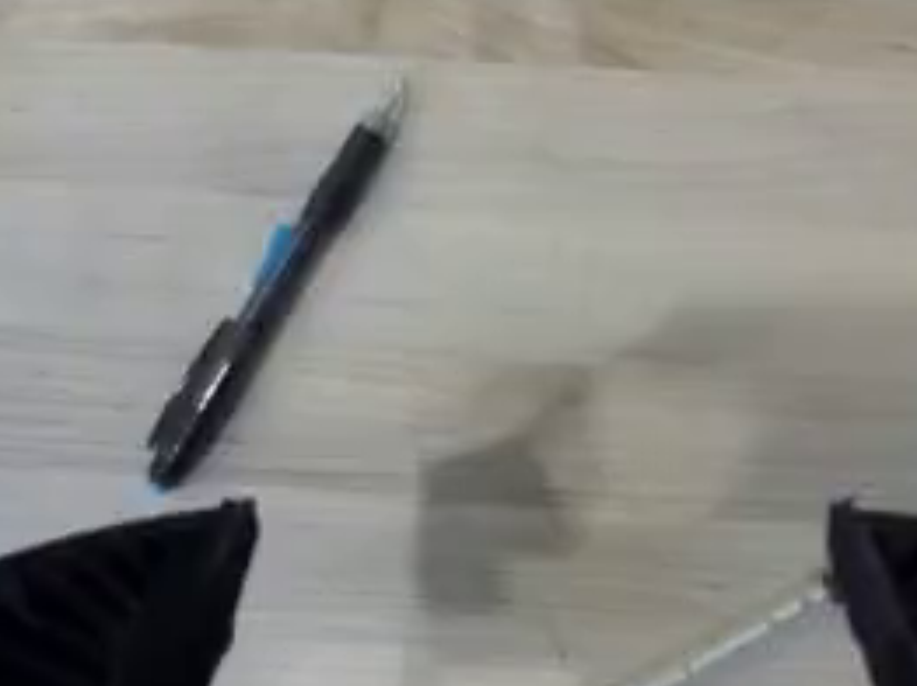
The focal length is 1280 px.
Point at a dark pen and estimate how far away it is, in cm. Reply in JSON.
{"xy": [271, 292], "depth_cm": 39.5}
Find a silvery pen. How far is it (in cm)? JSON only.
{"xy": [687, 670], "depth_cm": 39.5}
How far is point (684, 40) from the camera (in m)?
0.395
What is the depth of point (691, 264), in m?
0.395
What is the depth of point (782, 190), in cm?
39.4
